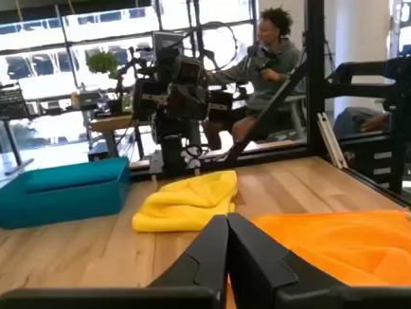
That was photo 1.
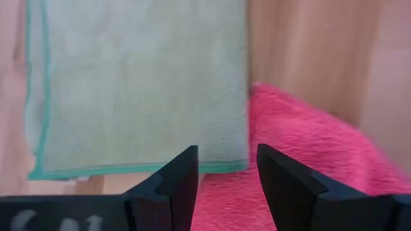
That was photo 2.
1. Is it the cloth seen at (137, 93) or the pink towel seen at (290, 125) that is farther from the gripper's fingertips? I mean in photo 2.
The cloth
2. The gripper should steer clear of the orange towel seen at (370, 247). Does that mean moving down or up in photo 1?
Up
